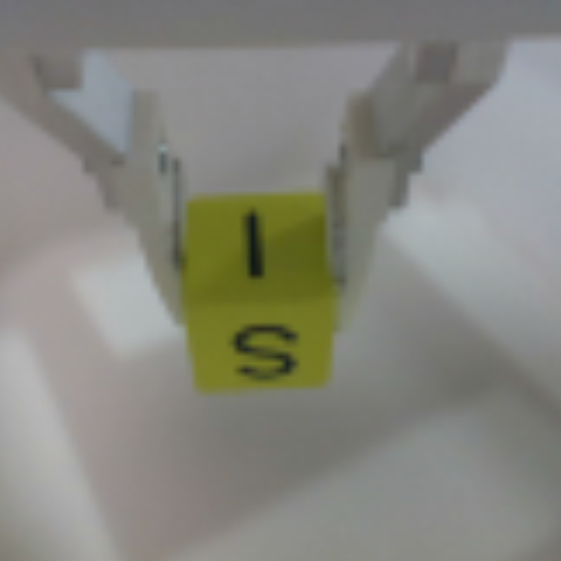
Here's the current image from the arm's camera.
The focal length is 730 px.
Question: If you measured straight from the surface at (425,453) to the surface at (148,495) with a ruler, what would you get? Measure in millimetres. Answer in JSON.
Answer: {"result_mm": 92}

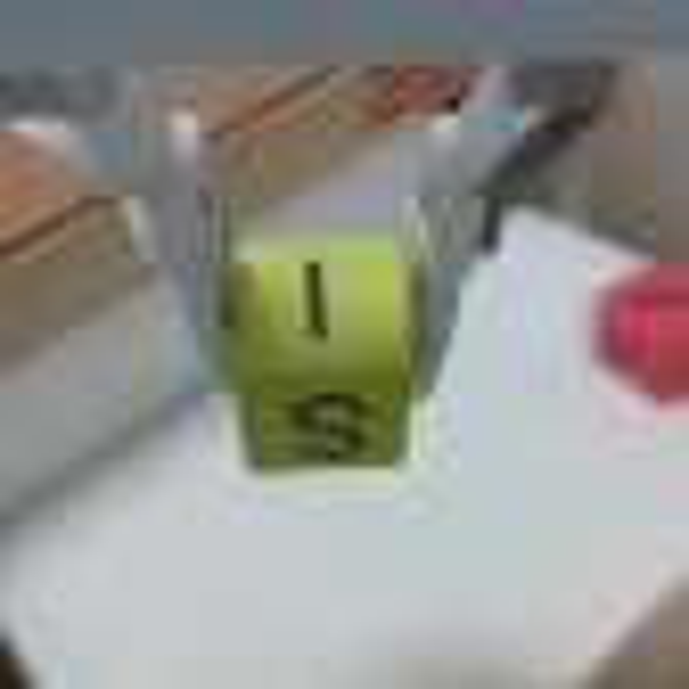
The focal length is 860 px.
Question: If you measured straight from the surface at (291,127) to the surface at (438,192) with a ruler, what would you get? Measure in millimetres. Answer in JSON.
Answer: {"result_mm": 197}

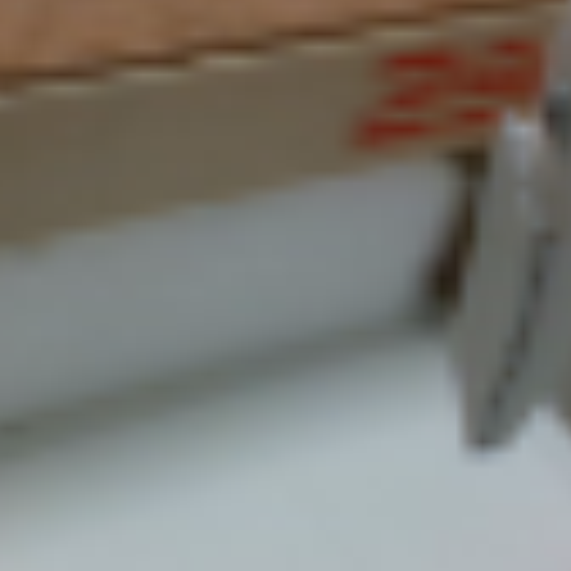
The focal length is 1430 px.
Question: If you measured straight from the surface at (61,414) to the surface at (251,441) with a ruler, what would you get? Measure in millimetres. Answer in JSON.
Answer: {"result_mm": 50}

